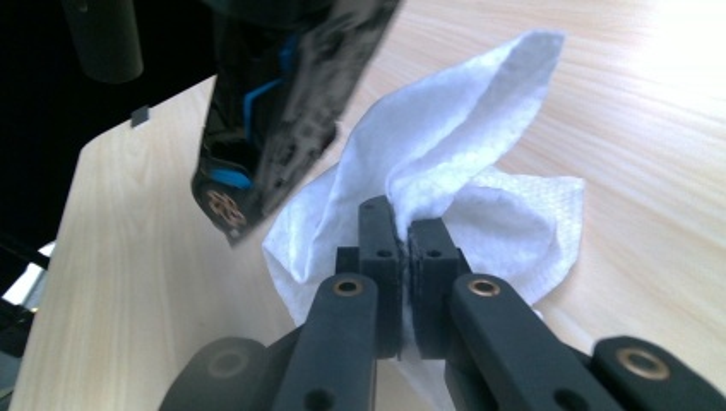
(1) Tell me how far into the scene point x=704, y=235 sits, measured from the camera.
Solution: 0.138 metres.
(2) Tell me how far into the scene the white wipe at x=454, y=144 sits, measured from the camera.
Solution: 0.109 metres.
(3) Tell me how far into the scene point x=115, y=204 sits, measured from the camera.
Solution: 0.298 metres.
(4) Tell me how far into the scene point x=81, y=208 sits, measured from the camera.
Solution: 0.312 metres.
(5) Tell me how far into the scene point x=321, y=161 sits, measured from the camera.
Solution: 0.249 metres.
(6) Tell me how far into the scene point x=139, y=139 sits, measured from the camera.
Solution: 0.381 metres.
